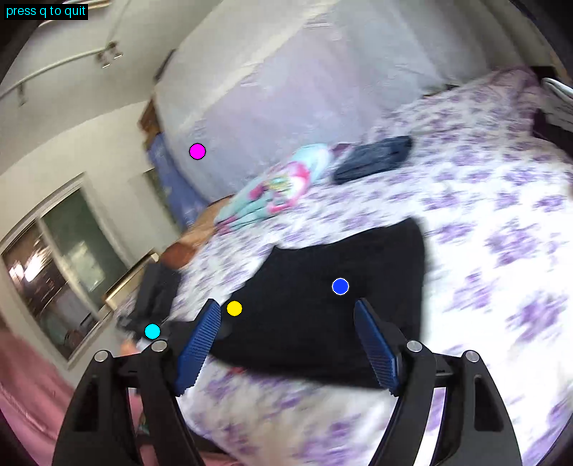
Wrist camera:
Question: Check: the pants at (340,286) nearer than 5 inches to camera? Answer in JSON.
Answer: {"answer": false}

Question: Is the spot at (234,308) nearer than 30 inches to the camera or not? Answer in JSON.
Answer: {"answer": true}

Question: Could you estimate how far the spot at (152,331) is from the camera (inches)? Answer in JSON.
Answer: {"answer_in": 8.7}

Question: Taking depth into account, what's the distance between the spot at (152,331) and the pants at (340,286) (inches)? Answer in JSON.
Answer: {"answer_in": 9.3}

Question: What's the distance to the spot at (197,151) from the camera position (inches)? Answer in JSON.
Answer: {"answer_in": 46.6}

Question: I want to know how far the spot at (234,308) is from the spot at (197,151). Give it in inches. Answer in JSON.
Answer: {"answer_in": 46.5}

